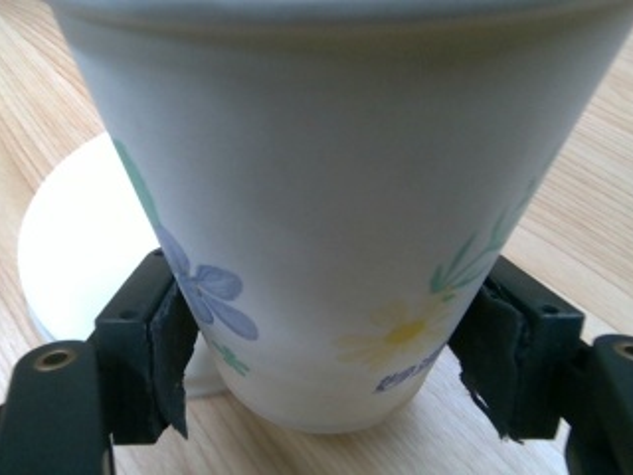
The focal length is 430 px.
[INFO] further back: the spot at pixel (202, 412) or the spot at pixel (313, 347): the spot at pixel (202, 412)
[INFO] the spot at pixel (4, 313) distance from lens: 4.7 inches
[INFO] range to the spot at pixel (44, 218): 4.9 inches
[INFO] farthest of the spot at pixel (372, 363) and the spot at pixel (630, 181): the spot at pixel (630, 181)
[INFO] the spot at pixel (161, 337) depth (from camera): 2.8 inches
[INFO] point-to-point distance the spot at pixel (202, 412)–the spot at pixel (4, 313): 2.6 inches
